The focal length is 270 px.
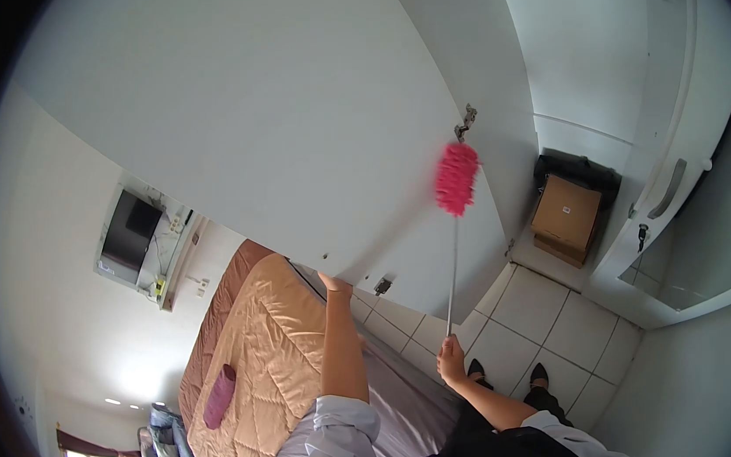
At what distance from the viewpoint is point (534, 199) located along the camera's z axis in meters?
1.03

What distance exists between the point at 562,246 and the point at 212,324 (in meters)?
1.94

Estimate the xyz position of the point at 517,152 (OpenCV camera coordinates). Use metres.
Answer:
(0.494, -0.258, 0.760)

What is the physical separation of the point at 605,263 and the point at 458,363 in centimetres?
50.6

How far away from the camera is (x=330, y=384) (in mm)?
341

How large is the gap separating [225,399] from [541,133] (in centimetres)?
191.0

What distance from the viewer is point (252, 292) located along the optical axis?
1219 mm

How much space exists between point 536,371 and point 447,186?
101.8cm

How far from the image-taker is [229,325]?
4.119 feet

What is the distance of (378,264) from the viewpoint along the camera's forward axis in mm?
545

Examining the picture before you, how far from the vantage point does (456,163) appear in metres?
0.47

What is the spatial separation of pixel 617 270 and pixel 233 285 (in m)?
1.74

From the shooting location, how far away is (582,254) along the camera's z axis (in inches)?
31.09

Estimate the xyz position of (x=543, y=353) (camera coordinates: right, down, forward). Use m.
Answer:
(0.789, 0.563, 0.916)

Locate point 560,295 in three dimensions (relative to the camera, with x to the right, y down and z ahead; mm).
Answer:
(892, 306, 973)

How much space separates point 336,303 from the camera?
1.564ft

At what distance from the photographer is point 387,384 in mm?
783

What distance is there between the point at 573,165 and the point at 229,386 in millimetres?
1831
